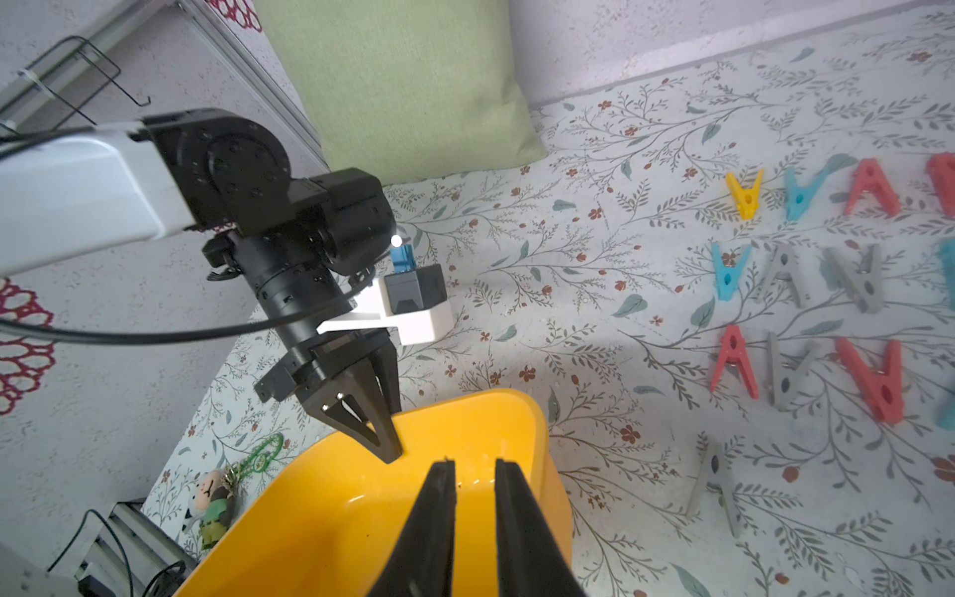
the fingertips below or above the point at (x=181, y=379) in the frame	below
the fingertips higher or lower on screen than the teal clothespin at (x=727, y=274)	lower
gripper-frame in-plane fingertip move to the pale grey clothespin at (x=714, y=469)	17.6 cm right / 13.1 cm down
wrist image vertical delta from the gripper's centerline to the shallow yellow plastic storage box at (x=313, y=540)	20.5 cm down
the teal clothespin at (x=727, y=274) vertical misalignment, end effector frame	3.4 cm down
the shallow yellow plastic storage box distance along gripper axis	9.7 cm
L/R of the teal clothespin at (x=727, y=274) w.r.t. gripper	right
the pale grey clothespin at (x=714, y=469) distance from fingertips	24.3 cm
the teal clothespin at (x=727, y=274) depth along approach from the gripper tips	21.7 cm
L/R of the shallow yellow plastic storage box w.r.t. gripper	left
